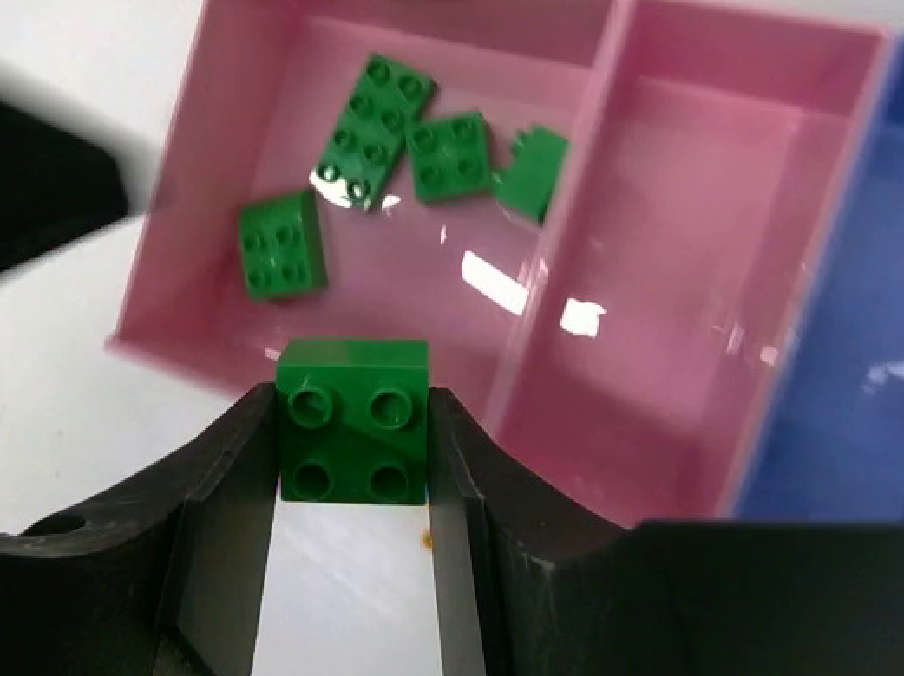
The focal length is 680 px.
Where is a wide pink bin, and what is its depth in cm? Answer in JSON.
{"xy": [609, 337], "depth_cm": 27.7}
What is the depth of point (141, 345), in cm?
26.6
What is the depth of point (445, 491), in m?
0.104
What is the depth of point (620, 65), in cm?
22.6
